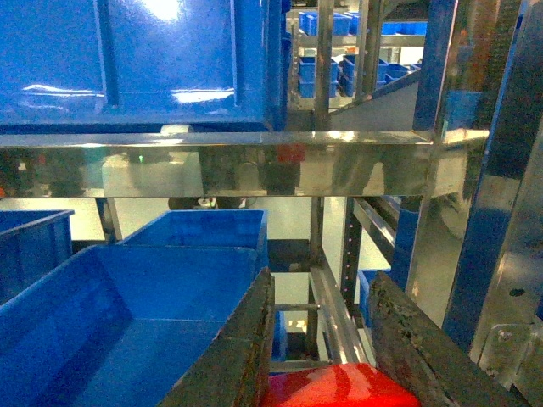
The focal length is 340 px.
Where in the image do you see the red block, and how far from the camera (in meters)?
(339, 386), 0.071 meters

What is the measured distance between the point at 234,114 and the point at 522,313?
1.041 ft

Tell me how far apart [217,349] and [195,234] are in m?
1.014

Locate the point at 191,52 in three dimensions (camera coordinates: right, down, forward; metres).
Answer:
(-0.066, -0.122, 0.262)

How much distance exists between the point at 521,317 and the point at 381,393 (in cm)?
32.9

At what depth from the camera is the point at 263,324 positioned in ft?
0.257

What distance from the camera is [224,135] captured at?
9.68 inches

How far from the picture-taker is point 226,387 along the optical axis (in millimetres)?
60

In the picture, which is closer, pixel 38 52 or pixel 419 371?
pixel 419 371

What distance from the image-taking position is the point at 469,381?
0.201 feet

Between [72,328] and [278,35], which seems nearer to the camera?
[278,35]

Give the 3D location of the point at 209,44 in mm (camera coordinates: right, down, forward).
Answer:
(-52, -128, 260)

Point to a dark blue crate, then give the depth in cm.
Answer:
(110, 322), 67.8 cm

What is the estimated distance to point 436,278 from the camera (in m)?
0.267

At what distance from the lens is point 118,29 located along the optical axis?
259 millimetres

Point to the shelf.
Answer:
[254,161]

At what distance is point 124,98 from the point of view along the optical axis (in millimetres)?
274

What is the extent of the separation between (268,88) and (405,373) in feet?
0.832

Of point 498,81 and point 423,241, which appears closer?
point 498,81

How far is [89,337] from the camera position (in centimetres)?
63.0
